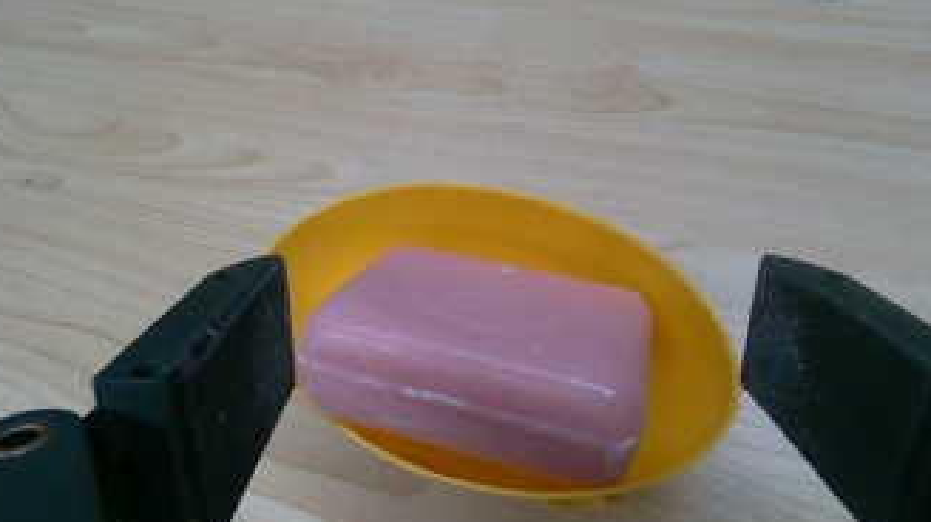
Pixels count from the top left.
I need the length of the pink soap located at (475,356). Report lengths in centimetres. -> 7.5
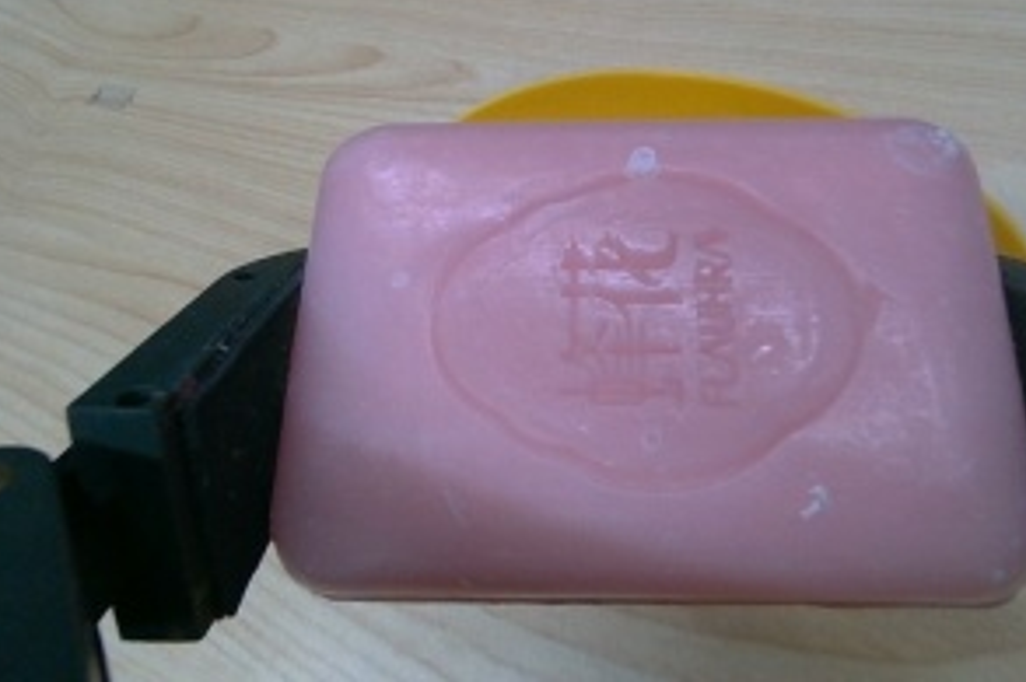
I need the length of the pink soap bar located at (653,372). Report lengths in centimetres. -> 7.4
